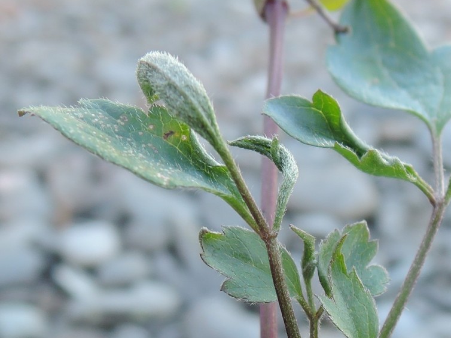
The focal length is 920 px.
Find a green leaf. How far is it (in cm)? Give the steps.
Pixel: (144, 145)
Edges: (20, 109), (253, 221)
Size in pixels = √((253 − 20)² + (221 − 109)²) = 259 px
Real size ≈ 6.2 cm
Distance from the camera = focal length × real size ÷ size in pixels = 920 × 6.2 ÷ 259 = 22.0 cm
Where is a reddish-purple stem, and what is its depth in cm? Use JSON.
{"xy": [269, 194], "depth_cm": 26.5}
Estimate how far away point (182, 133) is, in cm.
22.6
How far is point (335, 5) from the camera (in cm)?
35.7
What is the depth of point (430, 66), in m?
0.323
